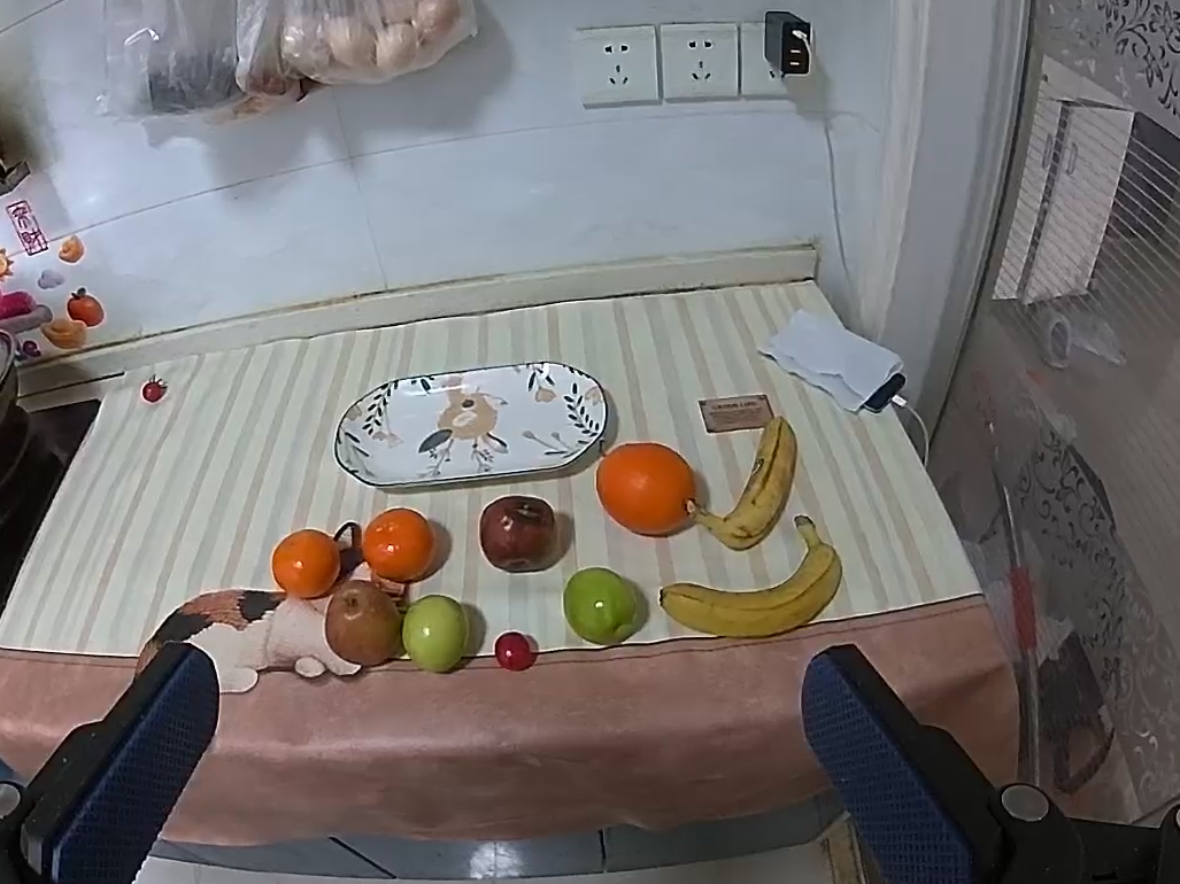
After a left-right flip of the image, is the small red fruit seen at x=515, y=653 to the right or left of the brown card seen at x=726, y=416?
right
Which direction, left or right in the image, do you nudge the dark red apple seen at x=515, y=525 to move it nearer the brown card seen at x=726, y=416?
right
